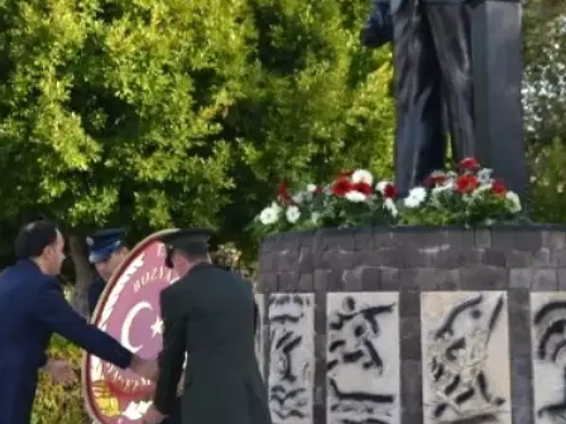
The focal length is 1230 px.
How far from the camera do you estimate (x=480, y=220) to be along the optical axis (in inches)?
284

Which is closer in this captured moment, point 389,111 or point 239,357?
point 239,357

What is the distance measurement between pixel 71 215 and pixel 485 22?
39.1 ft

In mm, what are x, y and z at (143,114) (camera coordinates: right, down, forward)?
(-2110, -1481, 18510)

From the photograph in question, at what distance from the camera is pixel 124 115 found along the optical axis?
18813mm

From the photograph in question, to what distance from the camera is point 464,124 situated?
27.3 ft

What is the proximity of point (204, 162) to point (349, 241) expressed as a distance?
12.2m

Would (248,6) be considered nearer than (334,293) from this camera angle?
No

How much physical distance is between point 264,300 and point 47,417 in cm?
549

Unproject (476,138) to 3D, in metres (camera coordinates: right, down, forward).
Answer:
(1.27, -0.49, 8.11)

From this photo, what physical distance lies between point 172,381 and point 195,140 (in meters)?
13.8

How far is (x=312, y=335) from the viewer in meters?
7.55

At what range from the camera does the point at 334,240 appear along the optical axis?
7471 mm

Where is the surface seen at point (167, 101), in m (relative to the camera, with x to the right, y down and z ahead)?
(-1.76, -1.69, 18.67)

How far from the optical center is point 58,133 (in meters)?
17.9

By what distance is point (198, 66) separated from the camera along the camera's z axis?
19.1 meters

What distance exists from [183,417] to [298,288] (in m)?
2.05

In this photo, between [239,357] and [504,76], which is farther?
[504,76]

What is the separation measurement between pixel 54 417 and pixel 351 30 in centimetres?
1073

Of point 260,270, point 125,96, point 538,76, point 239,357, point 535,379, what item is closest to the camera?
point 239,357

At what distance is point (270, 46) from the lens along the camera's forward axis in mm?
20999

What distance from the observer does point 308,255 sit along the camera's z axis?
7678 millimetres

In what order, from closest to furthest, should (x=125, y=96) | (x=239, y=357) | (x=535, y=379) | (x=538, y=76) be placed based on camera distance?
(x=239, y=357) → (x=535, y=379) → (x=125, y=96) → (x=538, y=76)
